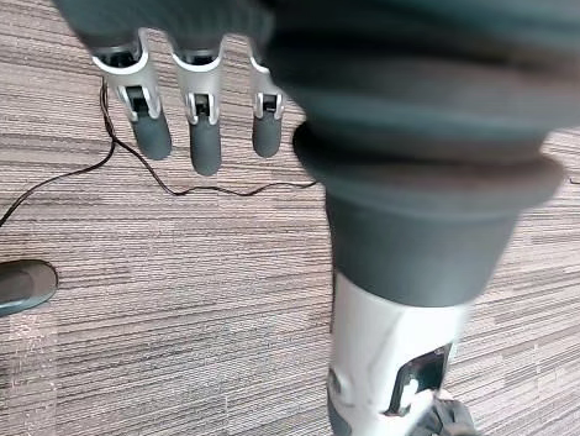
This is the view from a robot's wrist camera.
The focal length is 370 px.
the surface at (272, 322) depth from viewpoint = 72.1 centimeters.
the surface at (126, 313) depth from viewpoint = 60.7 centimeters.
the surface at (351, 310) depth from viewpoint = 8.1 centimeters.
